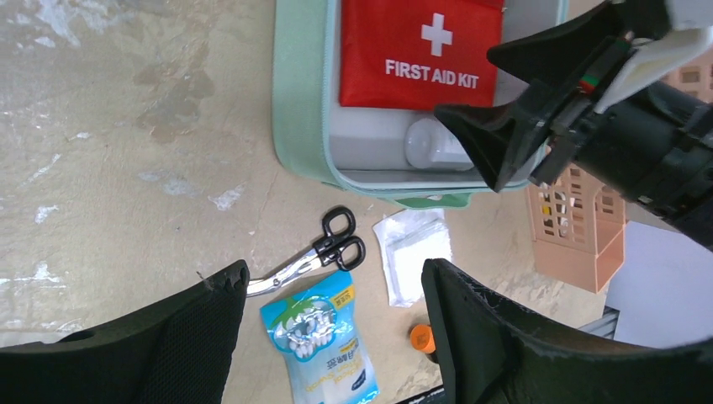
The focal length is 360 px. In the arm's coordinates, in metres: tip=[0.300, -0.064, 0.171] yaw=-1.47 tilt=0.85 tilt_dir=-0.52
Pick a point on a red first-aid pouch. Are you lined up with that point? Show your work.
Red first-aid pouch: pixel (417, 44)
Where the gripper would land if lowered straight down: (235, 207)
Offset right in the picture ~ 0.155 m
Offset up in the picture ~ 0.136 m
Picture right, in the arm's axes = (cos(yaw), sin(yaw)) = (cos(-1.47), sin(-1.47)) = (0.101, -0.995)
Picture up, in the arm's axes = (-sin(yaw), cos(yaw)) = (0.995, 0.101)
Move = offset right * picture right + offset up * picture up = 0.155 * (0.101, -0.995) + 0.136 * (0.995, 0.101) = (0.151, -0.140) m
Target = tip + move = (0.300, -0.064) + (0.151, -0.140) = (0.451, -0.204) m
Distance to move = sqrt(0.151**2 + (-0.140)**2) = 0.206 m
Lined up (within 0.02 m)? 0.206 >= 0.02, so no
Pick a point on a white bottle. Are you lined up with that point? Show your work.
White bottle: pixel (434, 149)
Where the gripper would land if lowered straight down: (235, 207)
Offset right in the picture ~ 0.161 m
Offset up in the picture ~ 0.045 m
Picture right, in the arm's axes = (cos(yaw), sin(yaw)) = (cos(-1.47), sin(-1.47)) = (0.101, -0.995)
Picture up, in the arm's axes = (-sin(yaw), cos(yaw)) = (0.995, 0.101)
Move = offset right * picture right + offset up * picture up = 0.161 * (0.101, -0.995) + 0.045 * (0.995, 0.101) = (0.061, -0.156) m
Target = tip + move = (0.300, -0.064) + (0.061, -0.156) = (0.361, -0.220) m
Distance to move = sqrt(0.061**2 + (-0.156)**2) = 0.168 m
Lined up (within 0.02 m)? 0.168 >= 0.02, so no
